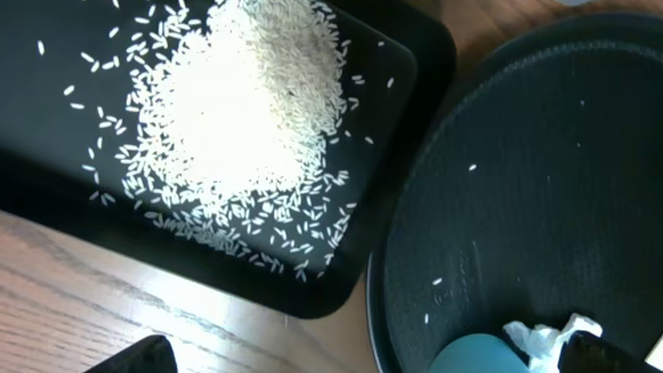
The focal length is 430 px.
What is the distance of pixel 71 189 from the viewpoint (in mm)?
260

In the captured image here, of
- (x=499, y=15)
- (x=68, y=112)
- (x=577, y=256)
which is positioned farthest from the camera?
(x=577, y=256)

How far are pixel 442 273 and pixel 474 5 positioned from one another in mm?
182

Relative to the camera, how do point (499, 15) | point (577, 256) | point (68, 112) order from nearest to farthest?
point (68, 112) < point (499, 15) < point (577, 256)

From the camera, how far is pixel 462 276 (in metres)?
0.299

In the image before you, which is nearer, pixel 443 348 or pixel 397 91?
pixel 397 91

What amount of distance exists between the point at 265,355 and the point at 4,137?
198 millimetres

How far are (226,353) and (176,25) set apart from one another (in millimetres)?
204

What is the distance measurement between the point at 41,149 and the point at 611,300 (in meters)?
0.404

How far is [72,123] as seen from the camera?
0.256 meters

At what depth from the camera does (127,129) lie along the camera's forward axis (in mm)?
260

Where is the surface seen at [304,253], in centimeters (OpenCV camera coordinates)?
(-1.7, 4.4, 28.3)

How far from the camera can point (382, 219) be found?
0.851ft

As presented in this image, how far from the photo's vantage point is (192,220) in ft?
0.890

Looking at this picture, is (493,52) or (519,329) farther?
(519,329)

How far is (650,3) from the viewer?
0.984 feet

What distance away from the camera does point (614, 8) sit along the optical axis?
0.972 ft

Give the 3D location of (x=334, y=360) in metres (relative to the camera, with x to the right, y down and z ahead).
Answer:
(0.003, 0.121, 0.298)

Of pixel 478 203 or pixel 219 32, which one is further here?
pixel 478 203

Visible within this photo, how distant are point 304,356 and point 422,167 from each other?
15.2 centimetres

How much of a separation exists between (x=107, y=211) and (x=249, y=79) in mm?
113

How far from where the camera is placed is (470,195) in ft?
0.960

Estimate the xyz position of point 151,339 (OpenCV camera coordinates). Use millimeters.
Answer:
(-36, 31, 90)
